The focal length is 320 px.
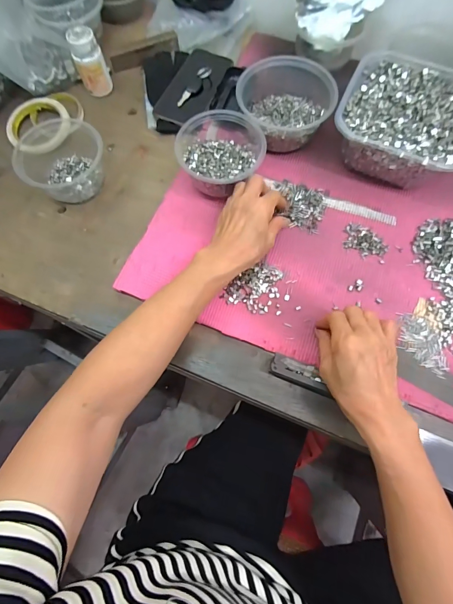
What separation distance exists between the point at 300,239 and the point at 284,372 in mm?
181

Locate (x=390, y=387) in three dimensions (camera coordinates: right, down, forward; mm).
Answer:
(153, 80, 303)

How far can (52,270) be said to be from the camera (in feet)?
1.41

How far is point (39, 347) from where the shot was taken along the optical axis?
2.955 feet

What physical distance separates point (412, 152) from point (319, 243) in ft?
0.49

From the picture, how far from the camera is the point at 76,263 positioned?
43.5 centimetres

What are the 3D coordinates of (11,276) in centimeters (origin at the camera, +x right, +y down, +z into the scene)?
(-28.1, -3.3, 42.3)

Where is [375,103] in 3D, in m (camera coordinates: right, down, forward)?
(0.201, -0.268, 0.436)

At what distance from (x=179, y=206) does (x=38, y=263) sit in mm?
204

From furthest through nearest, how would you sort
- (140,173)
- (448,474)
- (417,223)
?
(140,173)
(417,223)
(448,474)

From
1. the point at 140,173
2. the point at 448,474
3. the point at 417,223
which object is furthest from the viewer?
the point at 140,173

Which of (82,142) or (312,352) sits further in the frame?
(82,142)

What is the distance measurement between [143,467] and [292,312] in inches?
31.70

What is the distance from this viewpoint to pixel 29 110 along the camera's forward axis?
1.637ft

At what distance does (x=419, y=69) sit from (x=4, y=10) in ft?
1.91

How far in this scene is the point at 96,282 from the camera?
42.5cm

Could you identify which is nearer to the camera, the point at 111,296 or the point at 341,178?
the point at 111,296

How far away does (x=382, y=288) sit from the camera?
0.41 meters

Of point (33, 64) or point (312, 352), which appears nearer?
point (312, 352)

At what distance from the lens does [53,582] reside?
0.20 m

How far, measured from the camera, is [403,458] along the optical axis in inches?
11.09

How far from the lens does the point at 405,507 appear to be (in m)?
0.27

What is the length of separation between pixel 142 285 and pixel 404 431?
320mm
